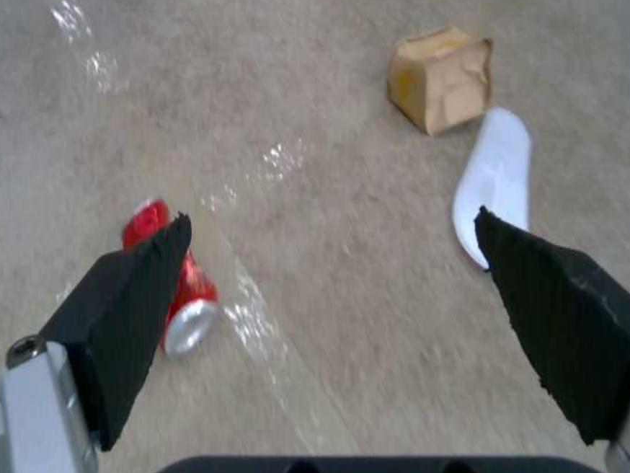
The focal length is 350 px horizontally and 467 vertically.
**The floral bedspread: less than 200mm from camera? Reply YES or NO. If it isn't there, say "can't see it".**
can't see it

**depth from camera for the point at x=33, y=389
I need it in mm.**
approximately 61mm

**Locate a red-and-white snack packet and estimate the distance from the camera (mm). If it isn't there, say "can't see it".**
can't see it

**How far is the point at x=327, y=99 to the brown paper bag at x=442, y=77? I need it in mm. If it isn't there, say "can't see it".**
approximately 172mm

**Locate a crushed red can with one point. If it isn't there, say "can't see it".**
x=195, y=285

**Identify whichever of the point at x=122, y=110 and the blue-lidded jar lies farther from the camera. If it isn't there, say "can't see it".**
can't see it

